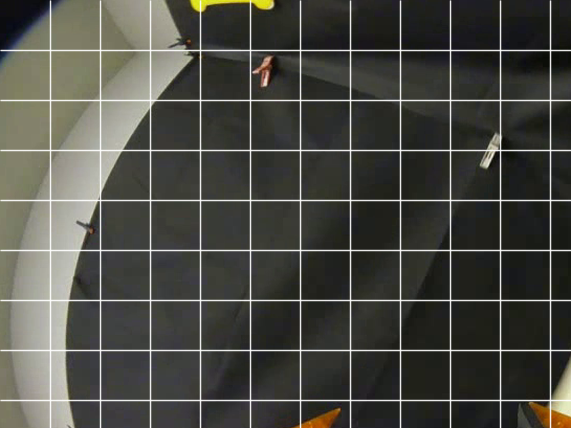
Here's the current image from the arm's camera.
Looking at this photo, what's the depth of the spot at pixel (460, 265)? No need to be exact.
29 inches
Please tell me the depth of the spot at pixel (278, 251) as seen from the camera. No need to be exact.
36 inches
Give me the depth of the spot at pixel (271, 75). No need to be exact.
44 inches
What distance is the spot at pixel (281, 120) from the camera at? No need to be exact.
41 inches
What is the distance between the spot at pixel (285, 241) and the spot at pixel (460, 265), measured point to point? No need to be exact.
18 inches
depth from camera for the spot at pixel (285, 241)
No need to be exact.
36 inches
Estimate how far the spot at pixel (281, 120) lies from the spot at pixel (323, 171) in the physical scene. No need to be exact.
10 inches
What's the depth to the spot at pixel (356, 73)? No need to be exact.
35 inches
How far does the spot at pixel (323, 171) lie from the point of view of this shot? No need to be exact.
37 inches
